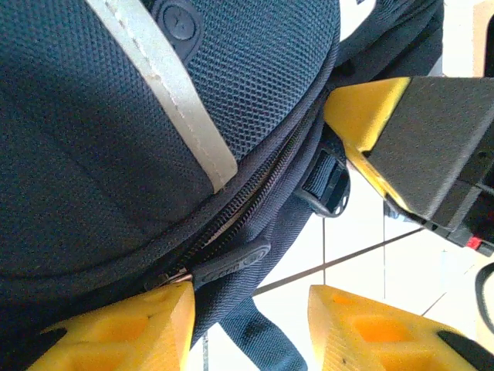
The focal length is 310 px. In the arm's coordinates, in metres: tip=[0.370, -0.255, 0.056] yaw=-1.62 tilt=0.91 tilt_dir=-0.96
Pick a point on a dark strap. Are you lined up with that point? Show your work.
Dark strap: at (255, 334)
Spot straight below the gripper: (223, 290)
Offset right in the image ≈ 0.037 m
Offset up in the image ≈ -0.032 m
Image right, in the arm's axes = (cos(yaw), sin(yaw)) = (cos(-1.62), sin(-1.62)) = (-0.049, -0.999)
Image up, in the arm's axes = (-sin(yaw), cos(yaw)) = (0.999, -0.049)
Move = offset right × image right + offset up × image up = 0.037 × (-0.049, -0.999) + (-0.032) × (0.999, -0.049) = (-0.034, -0.035) m
New position = tip + move = (0.370, -0.255) + (-0.034, -0.035) = (0.336, -0.290) m
Distance to move = √((-0.034)² + (-0.035)²) = 0.049 m
Lined up (within 0.02 m)? 0.049 ≥ 0.02, so no
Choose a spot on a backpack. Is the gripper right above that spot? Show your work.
Backpack: at (136, 223)
Spot straight below the gripper: (223, 290)
Offset right in the image ≈ -0.031 m
Offset up in the image ≈ 0.024 m
Image right, in the arm's axes = (cos(yaw), sin(yaw)) = (cos(-1.62), sin(-1.62)) = (-0.049, -0.999)
Image up, in the arm's axes = (-sin(yaw), cos(yaw)) = (0.999, -0.049)
Move = offset right × image right + offset up × image up = -0.031 × (-0.049, -0.999) + 0.024 × (0.999, -0.049) = (0.025, 0.030) m
New position = tip + move = (0.370, -0.255) + (0.025, 0.030) = (0.395, -0.225) m
Distance to move = √(0.025² + 0.030²) = 0.039 m
Lined up (within 0.02 m)? 0.039 ≥ 0.02, so no
